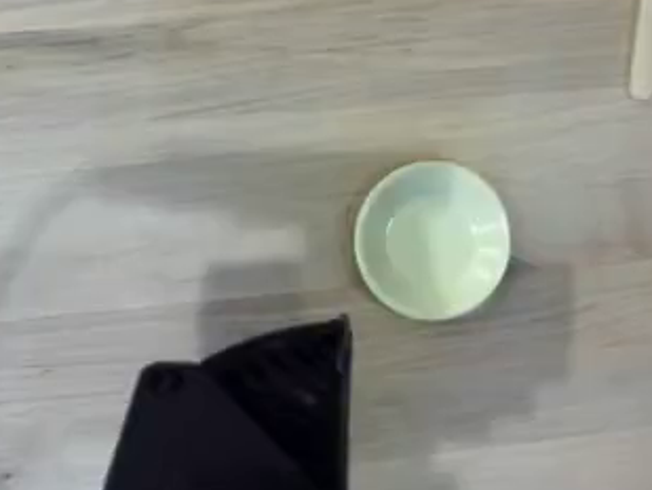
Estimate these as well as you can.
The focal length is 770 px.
1. I'm wondering whether the pale yellow-green dish is less wide than 2 inches.
Options: No | Yes
No
2. Range to the pale yellow-green dish?
Options: 32 inches | 7 inches | 15 inches
15 inches
